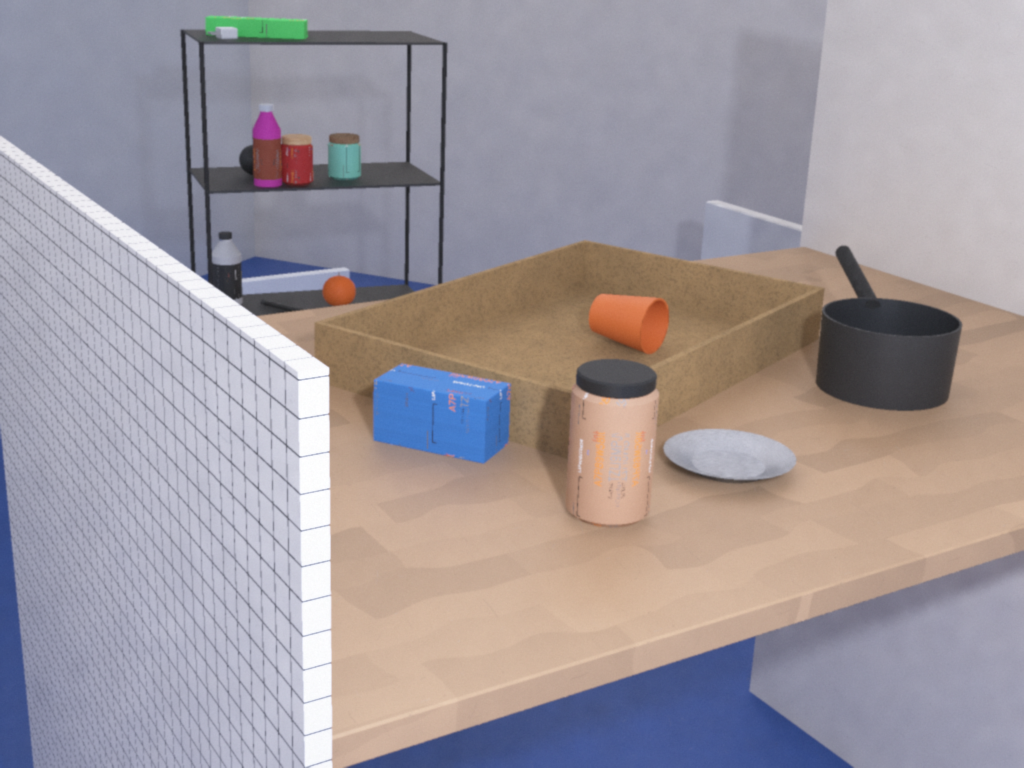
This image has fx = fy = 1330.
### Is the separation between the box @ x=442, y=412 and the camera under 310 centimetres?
yes

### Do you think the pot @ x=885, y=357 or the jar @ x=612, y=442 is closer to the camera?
the jar

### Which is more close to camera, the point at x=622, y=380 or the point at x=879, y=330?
the point at x=622, y=380

